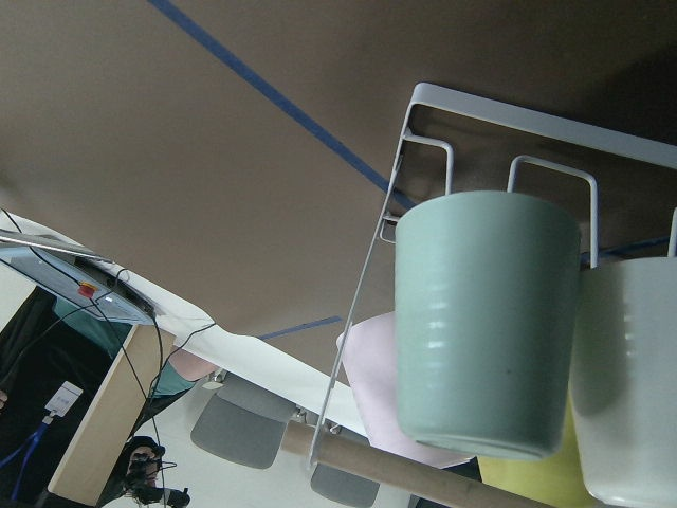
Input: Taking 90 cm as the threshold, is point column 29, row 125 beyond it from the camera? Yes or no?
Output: no
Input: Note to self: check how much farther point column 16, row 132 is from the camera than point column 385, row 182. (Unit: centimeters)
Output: 8.7
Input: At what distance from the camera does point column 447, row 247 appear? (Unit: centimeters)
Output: 17.6
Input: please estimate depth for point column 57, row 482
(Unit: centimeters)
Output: 100.3
